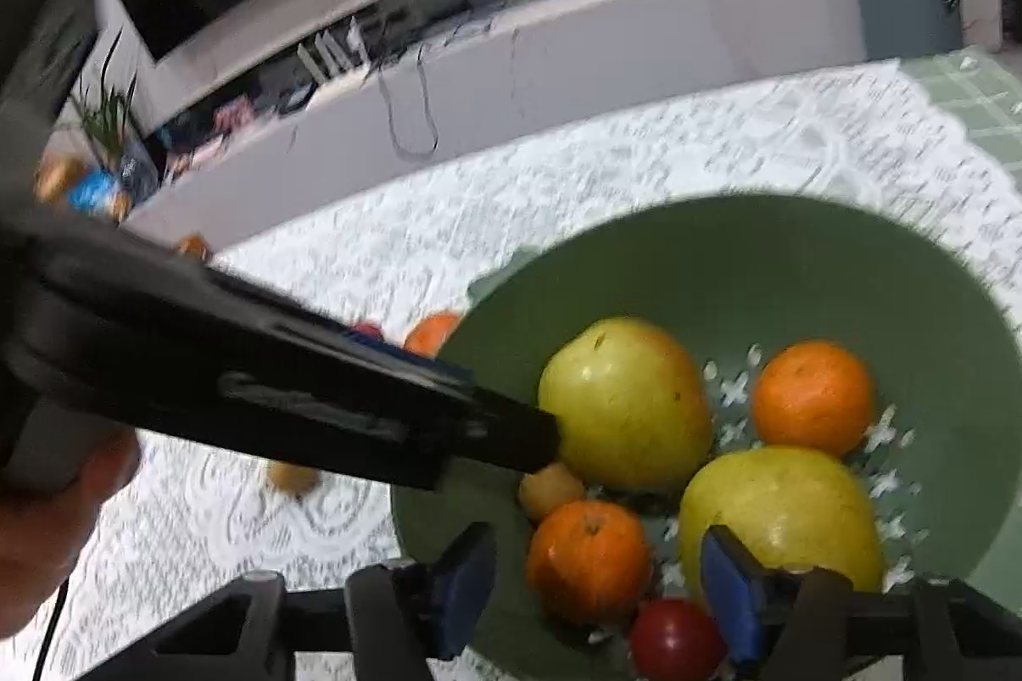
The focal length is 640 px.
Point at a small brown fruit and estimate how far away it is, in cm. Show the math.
Pixel: (550, 489)
Opposite edges: (520, 505), (575, 476)
Span in pixels = √((575 - 520)² + (505 - 476)²) = 62 px
Actual span ≈ 2.4 cm
Depth = focal length · actual span / span in pixels = 640 · 2.4 / 62 = 24.8 cm
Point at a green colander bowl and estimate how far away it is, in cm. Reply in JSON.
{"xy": [779, 239], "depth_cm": 24.4}
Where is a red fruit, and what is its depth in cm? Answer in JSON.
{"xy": [676, 644], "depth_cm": 17.9}
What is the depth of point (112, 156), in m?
1.670
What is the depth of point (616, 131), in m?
0.508
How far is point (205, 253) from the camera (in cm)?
183.3
